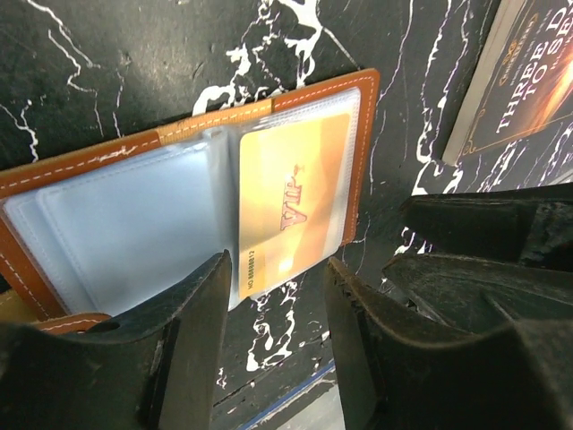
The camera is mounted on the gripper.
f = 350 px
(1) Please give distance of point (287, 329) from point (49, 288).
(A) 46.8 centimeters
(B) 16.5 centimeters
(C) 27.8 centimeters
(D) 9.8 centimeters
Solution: B
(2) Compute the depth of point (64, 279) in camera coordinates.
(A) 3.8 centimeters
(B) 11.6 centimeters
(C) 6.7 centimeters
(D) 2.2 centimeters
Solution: B
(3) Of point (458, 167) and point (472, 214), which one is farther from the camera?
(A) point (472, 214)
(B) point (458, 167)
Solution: B
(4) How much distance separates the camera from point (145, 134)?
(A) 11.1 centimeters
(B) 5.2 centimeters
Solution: A
